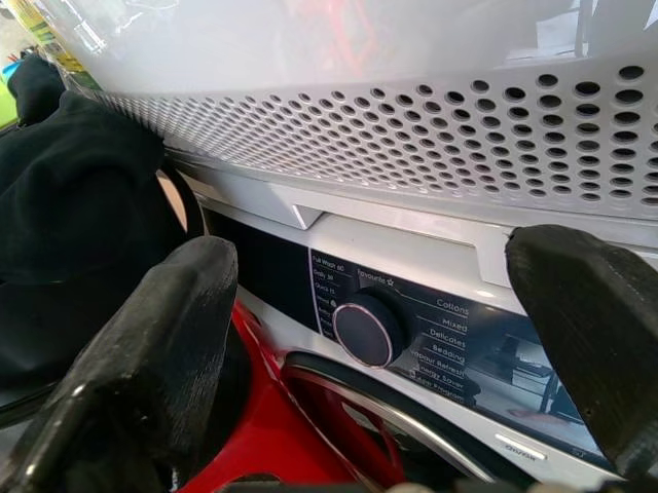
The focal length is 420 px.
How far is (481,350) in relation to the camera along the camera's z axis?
0.218 m

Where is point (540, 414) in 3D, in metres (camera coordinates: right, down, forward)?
(0.110, 0.091, 0.211)

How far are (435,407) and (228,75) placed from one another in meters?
0.246

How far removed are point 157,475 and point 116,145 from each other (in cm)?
22.3

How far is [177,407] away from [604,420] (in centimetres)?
7.1

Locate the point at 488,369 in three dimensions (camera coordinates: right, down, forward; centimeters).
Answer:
(8.7, 7.1, 22.1)

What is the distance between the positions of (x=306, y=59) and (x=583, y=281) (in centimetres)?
9.7

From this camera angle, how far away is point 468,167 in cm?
13.9

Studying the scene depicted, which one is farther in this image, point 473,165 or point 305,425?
point 305,425

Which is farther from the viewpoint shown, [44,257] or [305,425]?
[305,425]

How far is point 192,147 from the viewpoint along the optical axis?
259 mm

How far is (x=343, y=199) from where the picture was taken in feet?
0.718

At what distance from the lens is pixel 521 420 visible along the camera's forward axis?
225 mm

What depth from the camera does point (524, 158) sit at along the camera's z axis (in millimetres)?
124

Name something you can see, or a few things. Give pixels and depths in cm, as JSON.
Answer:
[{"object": "washer", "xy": [431, 339], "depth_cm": 24.2}]

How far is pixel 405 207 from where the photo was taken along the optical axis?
0.628 ft

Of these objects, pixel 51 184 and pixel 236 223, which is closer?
pixel 51 184

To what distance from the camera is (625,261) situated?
7.1cm
